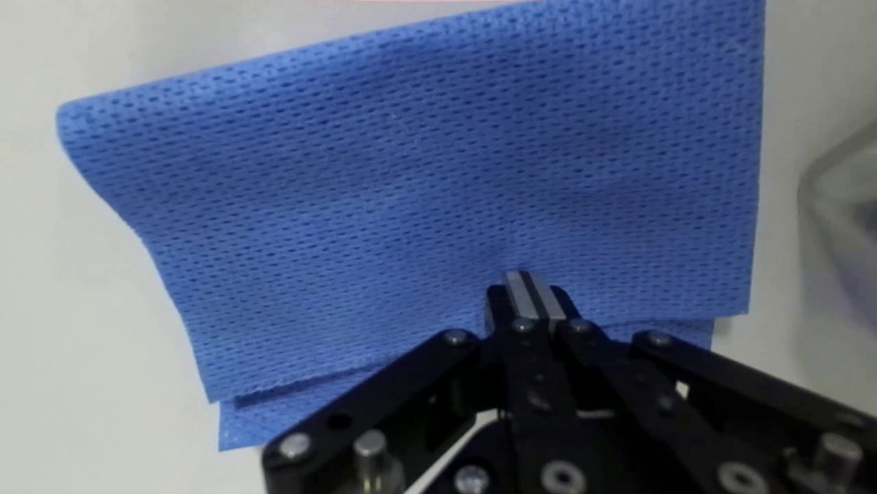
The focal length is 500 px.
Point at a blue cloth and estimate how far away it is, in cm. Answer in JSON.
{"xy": [366, 169], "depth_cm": 15.0}
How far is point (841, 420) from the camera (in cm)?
9.9
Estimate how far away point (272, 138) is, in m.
0.14
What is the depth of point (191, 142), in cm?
13.9
